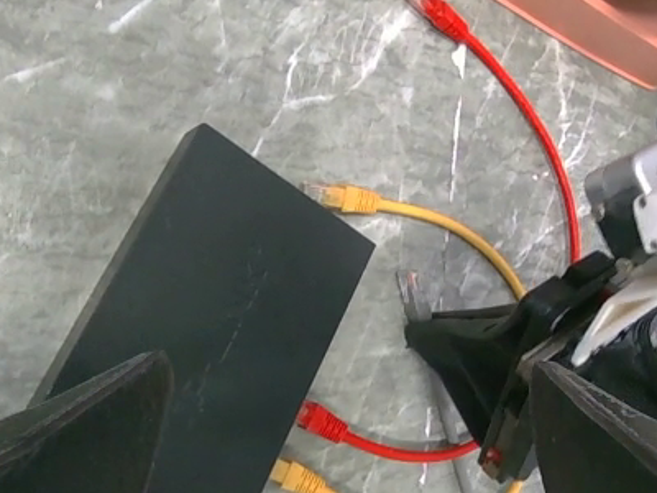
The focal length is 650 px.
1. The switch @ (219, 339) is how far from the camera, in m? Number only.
0.27
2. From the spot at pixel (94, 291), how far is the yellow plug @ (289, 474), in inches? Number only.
5
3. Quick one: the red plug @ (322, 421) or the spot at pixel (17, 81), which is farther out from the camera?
red plug @ (322, 421)
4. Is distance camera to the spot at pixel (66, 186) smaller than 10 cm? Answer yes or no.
no
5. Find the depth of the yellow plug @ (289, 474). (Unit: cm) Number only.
29
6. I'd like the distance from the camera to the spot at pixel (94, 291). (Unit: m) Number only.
0.27
